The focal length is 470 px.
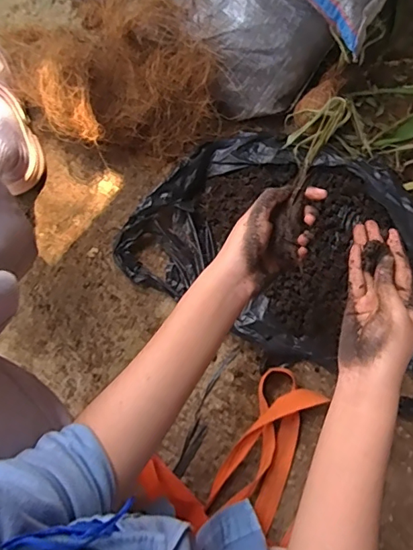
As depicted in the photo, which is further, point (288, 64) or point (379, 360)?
point (288, 64)

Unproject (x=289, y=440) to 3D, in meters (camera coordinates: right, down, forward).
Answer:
(0.114, 0.213, 0.656)

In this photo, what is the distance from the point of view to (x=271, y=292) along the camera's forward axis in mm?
677

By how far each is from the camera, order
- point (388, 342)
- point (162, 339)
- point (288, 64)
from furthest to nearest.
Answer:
point (288, 64)
point (162, 339)
point (388, 342)

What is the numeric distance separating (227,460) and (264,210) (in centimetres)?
35.5

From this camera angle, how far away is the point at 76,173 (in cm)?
73.9

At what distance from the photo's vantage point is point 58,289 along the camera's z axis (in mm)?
715

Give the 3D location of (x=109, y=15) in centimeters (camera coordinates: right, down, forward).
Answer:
(-13.5, -36.3, 61.8)

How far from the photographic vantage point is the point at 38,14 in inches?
31.04

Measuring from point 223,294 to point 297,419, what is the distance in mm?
290

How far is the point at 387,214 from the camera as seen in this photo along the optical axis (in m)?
0.656

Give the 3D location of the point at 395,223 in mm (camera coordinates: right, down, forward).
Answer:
(273, -74, 638)

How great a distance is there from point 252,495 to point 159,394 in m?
0.289

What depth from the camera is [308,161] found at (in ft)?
1.547

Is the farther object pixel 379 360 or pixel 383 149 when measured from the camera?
pixel 383 149

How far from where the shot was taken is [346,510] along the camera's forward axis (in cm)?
39.0

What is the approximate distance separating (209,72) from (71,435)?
477 mm

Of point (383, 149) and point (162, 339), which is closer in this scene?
point (162, 339)

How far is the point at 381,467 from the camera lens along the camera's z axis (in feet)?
1.278

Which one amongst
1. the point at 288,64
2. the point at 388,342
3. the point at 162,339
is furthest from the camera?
the point at 288,64

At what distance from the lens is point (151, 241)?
69.8cm

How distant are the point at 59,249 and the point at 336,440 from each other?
1.588 feet

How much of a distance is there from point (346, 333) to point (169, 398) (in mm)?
171
